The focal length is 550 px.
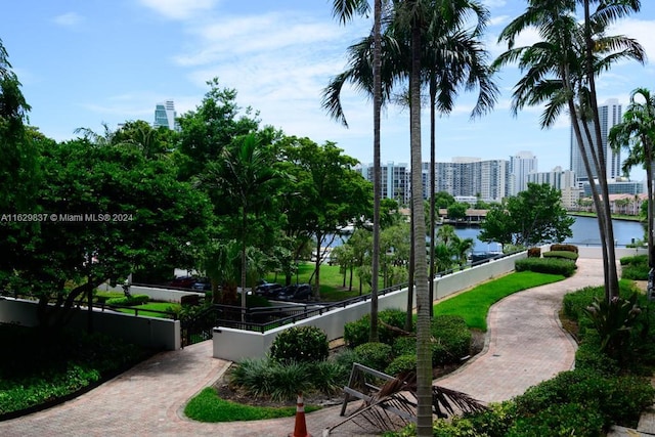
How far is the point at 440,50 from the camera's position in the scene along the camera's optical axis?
1594cm

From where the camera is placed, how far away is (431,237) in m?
18.2

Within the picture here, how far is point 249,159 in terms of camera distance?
18.5 m

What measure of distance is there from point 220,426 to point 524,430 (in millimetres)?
5418

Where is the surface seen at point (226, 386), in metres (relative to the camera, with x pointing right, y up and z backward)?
(-2.34, -3.90, -12.77)

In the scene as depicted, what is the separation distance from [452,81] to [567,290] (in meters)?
13.4

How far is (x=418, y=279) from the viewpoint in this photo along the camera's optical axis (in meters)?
7.50

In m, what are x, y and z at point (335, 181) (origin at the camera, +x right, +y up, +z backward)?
(0.42, 2.02, -30.06)

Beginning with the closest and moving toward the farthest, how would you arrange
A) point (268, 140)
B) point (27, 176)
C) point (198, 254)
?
point (27, 176) < point (198, 254) < point (268, 140)

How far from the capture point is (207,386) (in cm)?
1284

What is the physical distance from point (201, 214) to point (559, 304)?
14.6 metres

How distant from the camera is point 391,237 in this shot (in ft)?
108

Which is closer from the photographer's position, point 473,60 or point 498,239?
point 473,60

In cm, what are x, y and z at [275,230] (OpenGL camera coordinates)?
(-230, -55, -2448)

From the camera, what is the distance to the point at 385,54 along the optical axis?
15.8 m

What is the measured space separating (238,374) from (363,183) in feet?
65.7

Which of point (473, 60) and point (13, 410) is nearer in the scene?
point (13, 410)

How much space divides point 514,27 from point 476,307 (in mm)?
10070

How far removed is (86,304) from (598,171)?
17256 mm

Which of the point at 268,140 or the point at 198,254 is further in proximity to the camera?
the point at 268,140

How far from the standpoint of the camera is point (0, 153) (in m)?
8.38

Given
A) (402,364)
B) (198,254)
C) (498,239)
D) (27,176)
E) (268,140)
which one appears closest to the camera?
(27,176)

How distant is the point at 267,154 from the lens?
19281 mm
